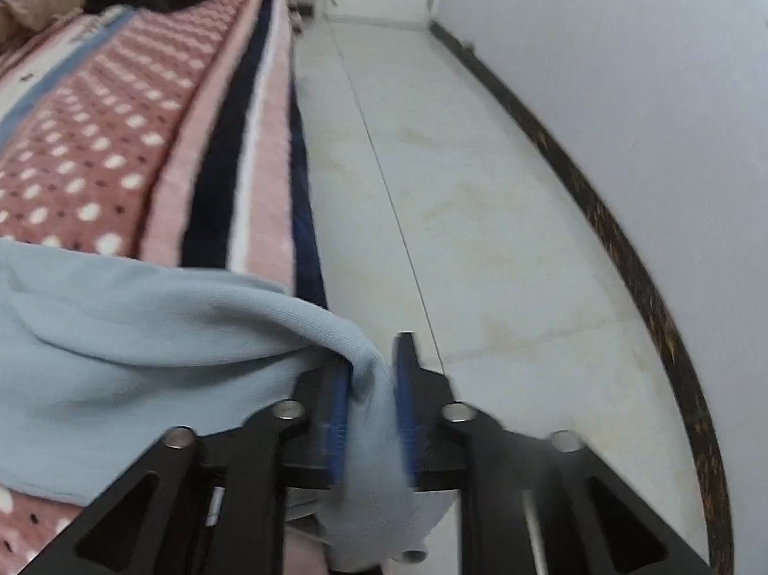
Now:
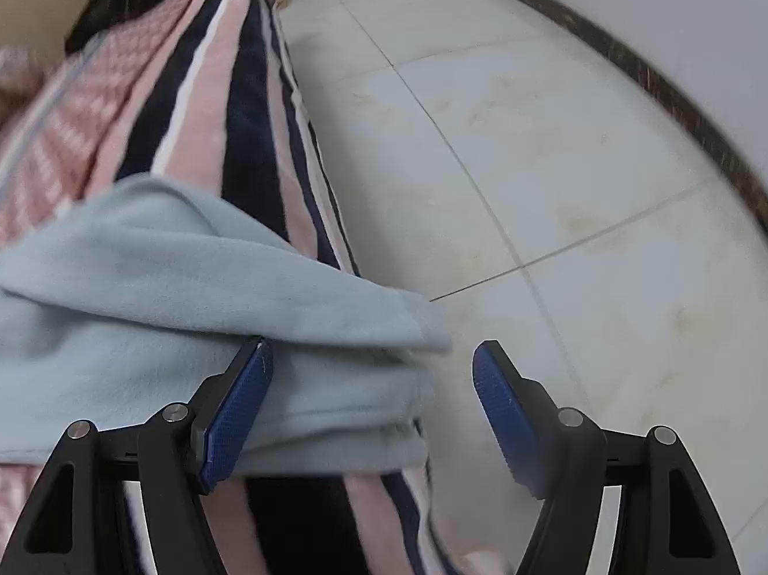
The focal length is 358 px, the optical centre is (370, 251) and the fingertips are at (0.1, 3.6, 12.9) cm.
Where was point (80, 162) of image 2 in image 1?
[125, 193]
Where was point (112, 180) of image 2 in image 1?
[179, 248]
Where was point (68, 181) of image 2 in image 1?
[112, 212]
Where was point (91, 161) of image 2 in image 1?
[144, 205]
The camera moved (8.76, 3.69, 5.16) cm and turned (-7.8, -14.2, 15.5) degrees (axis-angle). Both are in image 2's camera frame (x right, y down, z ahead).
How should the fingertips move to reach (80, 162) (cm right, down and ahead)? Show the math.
In image 1: (125, 193)
Lens distortion: too large to triangulate
Estimated depth ≈ 20.0 cm
Right of the camera ≈ -22.1 cm
Down from the camera ≈ -6.8 cm
From the fingertips = (right, down, depth) − fingertips = (-22.1, -6.8, 20.0) − (0.1, 3.6, 12.9) = (-22.2, -10.4, 7.1) cm
Would the fingertips close on that exact spot? no
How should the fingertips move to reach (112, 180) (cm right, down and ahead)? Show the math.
In image 1: (179, 248)
Lens distortion: too large to triangulate
Estimated depth ≈ 17.2 cm
Right of the camera ≈ -15.5 cm
Down from the camera ≈ -4.3 cm
From the fingertips = (right, down, depth) − fingertips = (-15.5, -4.3, 17.2) − (0.1, 3.6, 12.9) = (-15.6, -7.9, 4.3) cm
Would the fingertips close on that exact spot? no
